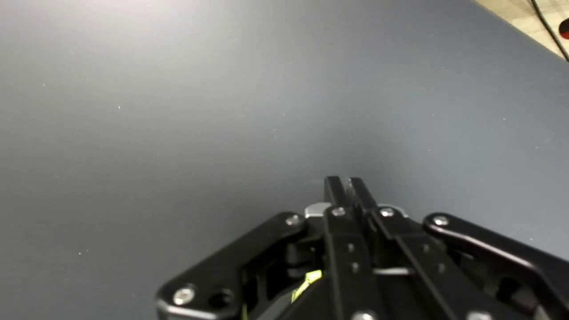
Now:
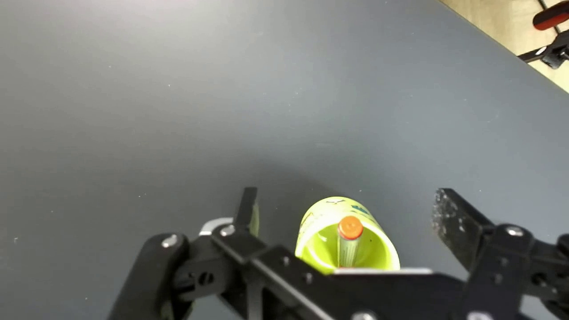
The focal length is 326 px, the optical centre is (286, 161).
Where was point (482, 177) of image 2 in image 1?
[533, 221]
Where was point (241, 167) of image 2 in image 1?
[212, 213]
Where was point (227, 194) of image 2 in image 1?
[195, 249]
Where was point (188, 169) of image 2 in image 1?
[143, 216]
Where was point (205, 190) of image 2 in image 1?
[165, 244]
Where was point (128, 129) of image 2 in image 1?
[66, 165]
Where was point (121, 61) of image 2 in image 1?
[58, 78]
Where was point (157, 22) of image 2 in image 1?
[105, 28]
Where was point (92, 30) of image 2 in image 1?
[22, 40]
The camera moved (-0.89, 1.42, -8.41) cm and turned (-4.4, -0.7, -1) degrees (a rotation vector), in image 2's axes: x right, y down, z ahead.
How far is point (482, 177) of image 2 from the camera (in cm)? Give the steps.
Match in image 1: (533, 221)
Lens distortion: small
Without the rotation = (533, 221) rotated by (4.4, 0.7, 1) degrees = (536, 200)
Shift in x = 536 - 482 = 54 px
Pixels from centre = 536 - 286 = 250 px
Depth = (focal length * move right - pixels from centre * move ahead) / shift = (326 * (-0.89) - 250 * (-8.41)) / 54 = (-290.14 - (-2102.5)) / 54 = 1812.36 / 54 = 33.6 cm
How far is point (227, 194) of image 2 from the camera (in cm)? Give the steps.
Match in image 1: (195, 249)
Lens distortion: small
Without the rotation = (195, 249) rotated by (4.4, 0.7, 1) degrees = (200, 221)
Shift in x = 200 - 227 = -27 px
Pixels from centre = 200 - 286 = -86 px
Depth = (focal length * move right - pixels from centre * move ahead) / shift = (326 * (-0.89) - (-86) * (-8.41)) / (-27) = (-290.14 - 723.26) / (-27) = -1013.4 / (-27) = 37.5 cm
